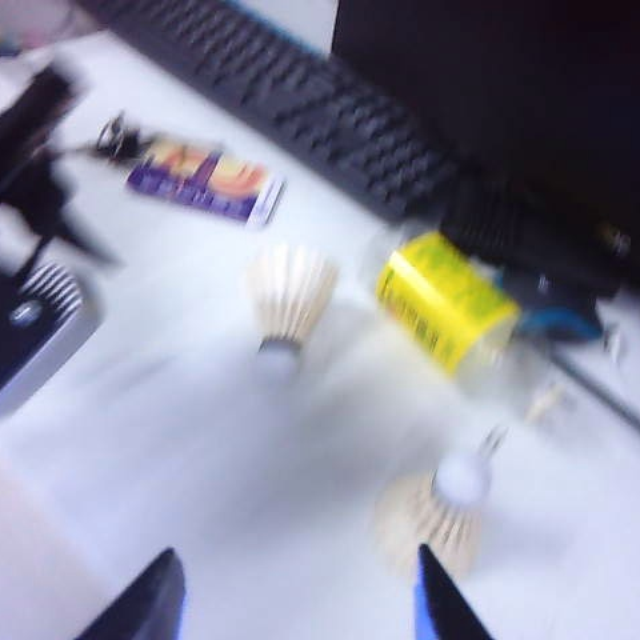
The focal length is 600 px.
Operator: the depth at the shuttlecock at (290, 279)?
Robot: 39 cm
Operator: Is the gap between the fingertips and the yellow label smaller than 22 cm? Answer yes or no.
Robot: No
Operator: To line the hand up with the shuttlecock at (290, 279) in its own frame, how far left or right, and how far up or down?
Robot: Left 4 cm and down 10 cm
